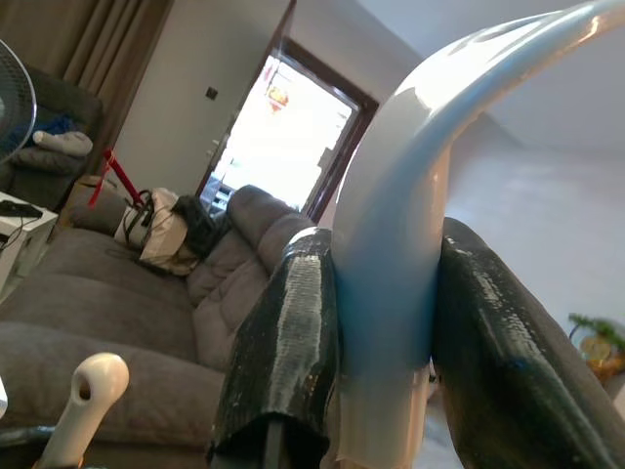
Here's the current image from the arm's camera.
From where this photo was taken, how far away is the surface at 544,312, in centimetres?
Around 6.2 centimetres.
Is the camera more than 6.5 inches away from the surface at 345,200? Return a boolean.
False
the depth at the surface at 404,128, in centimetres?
The camera is 6.7 centimetres from the surface at 404,128.
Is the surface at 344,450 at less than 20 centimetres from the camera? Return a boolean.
True
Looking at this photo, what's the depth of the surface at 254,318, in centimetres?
It's roughly 6.5 centimetres from the lens.
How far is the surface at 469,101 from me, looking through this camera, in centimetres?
The depth is 6.4 centimetres.
